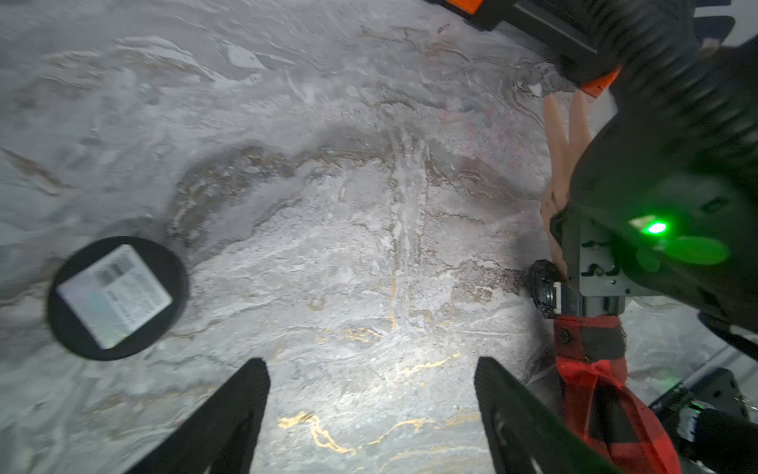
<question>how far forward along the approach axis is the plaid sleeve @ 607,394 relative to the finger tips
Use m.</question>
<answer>About 0.077 metres.</answer>
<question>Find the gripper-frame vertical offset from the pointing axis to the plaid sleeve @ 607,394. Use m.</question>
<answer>0.134 metres down.</answer>
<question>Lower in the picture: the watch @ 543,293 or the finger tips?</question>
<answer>The finger tips.</answer>
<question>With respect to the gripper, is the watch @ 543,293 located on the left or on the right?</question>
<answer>Right.</answer>
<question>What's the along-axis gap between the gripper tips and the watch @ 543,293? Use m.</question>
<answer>About 0.139 metres.</answer>
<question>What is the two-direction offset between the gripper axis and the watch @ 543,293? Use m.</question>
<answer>0.165 metres right, then 0.084 metres down.</answer>
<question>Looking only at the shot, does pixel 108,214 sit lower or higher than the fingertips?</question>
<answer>Higher.</answer>
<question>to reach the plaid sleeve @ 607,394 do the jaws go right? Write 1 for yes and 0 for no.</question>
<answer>1</answer>
